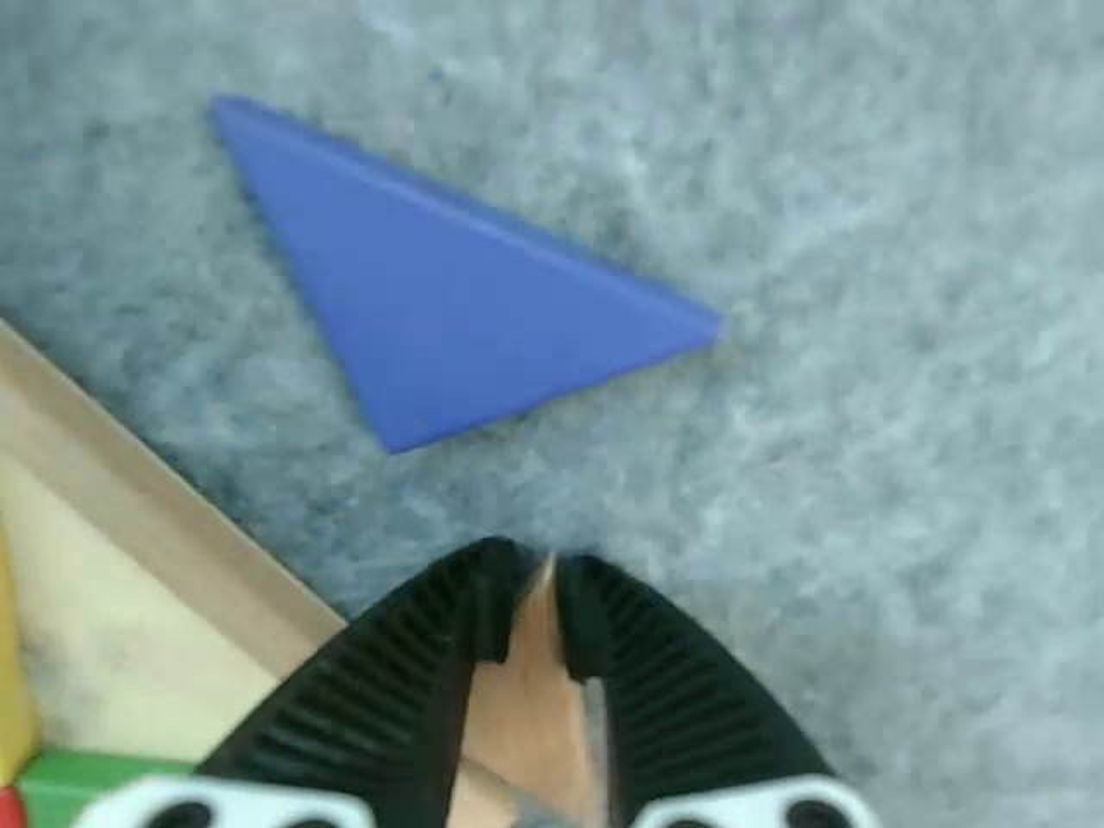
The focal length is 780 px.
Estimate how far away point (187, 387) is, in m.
0.11
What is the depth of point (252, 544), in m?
0.12
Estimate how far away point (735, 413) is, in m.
0.10
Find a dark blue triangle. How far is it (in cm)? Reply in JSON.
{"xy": [461, 318], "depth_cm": 9.5}
